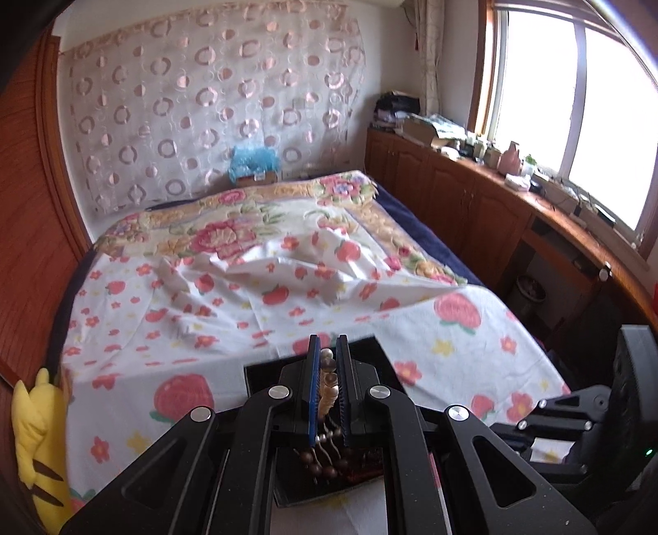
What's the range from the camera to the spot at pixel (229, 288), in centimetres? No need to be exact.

Roughly 71 cm.

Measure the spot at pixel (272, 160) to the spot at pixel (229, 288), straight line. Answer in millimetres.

Just about 1341 mm.

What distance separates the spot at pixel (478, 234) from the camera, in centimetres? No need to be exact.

Close to 126 cm.

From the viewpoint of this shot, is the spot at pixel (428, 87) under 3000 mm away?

Yes

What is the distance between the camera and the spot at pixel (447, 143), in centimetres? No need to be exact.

It's 138 cm away.

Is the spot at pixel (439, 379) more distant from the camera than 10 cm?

Yes

